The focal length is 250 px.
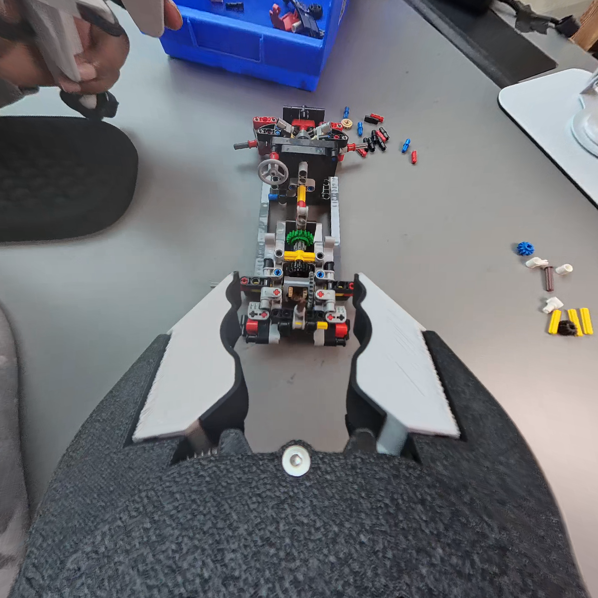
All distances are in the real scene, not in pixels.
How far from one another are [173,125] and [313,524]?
0.347 m

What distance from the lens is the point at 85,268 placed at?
0.210 metres

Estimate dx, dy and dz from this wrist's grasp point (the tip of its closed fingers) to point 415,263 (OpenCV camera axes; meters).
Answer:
(0.107, -0.018, 0.078)

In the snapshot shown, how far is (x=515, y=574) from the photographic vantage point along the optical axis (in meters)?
0.038

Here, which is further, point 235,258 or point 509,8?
point 509,8

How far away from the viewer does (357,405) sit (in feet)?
0.239

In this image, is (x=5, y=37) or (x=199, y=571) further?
(x=5, y=37)

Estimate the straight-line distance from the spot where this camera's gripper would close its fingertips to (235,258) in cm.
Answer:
9.2

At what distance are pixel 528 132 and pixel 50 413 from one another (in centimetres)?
53.1

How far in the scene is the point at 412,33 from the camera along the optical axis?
352mm

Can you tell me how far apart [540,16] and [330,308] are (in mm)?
578

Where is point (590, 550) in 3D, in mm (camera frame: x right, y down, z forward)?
(193, 167, 166)

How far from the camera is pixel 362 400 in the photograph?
0.069 m

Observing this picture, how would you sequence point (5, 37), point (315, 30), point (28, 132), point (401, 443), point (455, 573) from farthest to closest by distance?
1. point (315, 30)
2. point (28, 132)
3. point (5, 37)
4. point (401, 443)
5. point (455, 573)

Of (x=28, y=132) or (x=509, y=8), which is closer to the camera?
(x=28, y=132)

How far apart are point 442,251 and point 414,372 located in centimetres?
20.1

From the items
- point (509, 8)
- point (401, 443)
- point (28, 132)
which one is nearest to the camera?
point (401, 443)

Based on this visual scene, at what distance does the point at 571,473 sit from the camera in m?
0.181

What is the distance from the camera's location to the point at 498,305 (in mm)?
222

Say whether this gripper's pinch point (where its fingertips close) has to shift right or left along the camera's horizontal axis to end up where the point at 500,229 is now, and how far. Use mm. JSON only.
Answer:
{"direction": "right", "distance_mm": 200}

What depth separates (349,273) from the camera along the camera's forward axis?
0.735 ft

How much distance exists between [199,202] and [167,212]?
3.0 centimetres

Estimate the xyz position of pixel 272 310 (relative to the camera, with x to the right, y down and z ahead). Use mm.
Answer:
(-19, 8, 181)

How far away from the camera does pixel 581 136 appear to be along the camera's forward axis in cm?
28.9

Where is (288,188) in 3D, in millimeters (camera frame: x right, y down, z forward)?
(-9, -96, 219)

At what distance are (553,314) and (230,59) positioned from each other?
0.415m

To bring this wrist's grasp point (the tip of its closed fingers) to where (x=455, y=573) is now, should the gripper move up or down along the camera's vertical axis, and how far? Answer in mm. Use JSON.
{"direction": "down", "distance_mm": 57}
